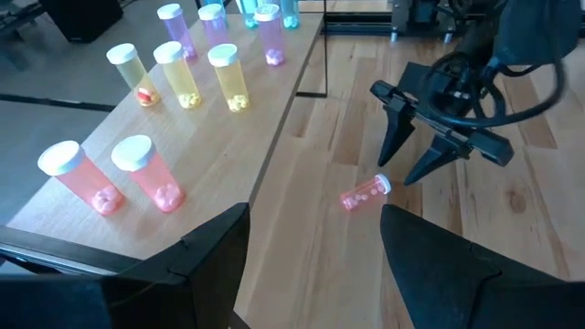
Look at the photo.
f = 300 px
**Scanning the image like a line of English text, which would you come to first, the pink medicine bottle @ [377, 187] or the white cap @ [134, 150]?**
The white cap

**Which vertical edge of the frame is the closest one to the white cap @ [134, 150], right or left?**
Left

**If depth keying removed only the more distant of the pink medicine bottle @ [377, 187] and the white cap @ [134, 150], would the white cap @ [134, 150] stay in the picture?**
Yes

